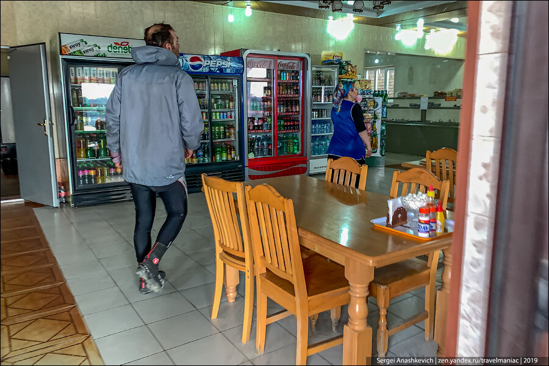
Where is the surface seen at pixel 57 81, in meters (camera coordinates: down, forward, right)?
(-1.41, 5.96, -3.01)

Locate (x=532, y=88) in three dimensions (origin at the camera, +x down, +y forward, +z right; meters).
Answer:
(-0.28, 1.26, 0.76)

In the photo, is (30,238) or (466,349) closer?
(466,349)

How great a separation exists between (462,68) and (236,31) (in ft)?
19.7

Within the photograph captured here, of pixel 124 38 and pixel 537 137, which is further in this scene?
pixel 124 38

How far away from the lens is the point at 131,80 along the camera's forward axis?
9.27 feet

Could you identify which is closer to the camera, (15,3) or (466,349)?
(466,349)

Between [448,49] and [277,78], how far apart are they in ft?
18.9

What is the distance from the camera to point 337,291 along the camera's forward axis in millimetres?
2139

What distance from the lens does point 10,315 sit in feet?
9.25

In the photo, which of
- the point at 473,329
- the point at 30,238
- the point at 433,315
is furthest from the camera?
the point at 30,238

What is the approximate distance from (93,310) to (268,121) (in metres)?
4.91

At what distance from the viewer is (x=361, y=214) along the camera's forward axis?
7.98ft

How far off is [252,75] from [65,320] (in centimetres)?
514

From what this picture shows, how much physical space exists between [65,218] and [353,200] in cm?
390

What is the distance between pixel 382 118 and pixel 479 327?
7730 mm

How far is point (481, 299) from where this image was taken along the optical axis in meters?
1.46

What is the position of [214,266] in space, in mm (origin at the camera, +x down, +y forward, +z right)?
(710, 3633, -509)

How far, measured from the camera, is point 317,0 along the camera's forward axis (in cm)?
758

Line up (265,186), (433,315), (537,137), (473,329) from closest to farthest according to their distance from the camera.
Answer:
(537,137) → (473,329) → (265,186) → (433,315)

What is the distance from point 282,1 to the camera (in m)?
7.23

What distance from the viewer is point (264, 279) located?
231 cm

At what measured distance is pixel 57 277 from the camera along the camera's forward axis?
3.43 meters
